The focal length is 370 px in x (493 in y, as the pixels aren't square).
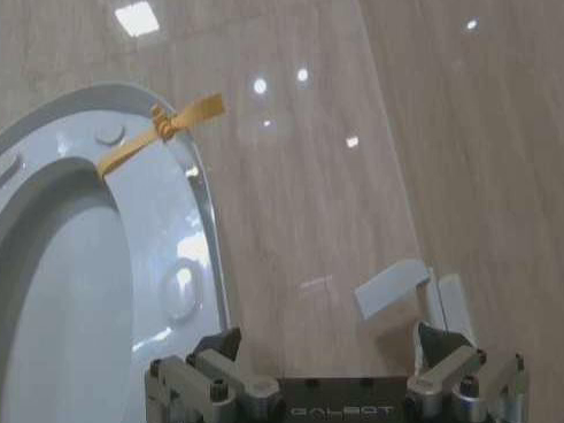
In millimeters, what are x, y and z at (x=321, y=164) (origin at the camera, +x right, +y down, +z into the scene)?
(75, -65, 701)

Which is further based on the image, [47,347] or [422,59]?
[422,59]

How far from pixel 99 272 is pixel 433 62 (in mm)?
439

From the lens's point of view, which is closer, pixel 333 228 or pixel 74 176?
pixel 74 176

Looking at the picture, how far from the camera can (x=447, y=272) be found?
1.792 ft

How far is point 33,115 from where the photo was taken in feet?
1.558

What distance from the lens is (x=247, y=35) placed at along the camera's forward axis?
773 mm

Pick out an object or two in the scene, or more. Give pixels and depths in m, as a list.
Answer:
- lid (141, 104): 0.438 m

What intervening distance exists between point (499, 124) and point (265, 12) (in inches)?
21.54

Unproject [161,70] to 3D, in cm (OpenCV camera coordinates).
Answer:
(-23.2, -20.6, 76.2)

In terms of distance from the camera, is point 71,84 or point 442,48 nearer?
point 442,48

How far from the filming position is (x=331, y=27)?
770 millimetres

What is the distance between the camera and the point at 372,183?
688 millimetres

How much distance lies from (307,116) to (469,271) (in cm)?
37.6

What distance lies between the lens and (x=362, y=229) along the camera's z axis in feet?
2.193

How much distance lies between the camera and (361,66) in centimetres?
74.6

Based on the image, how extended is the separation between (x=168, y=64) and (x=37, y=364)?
503 mm

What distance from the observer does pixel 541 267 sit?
32.9 centimetres
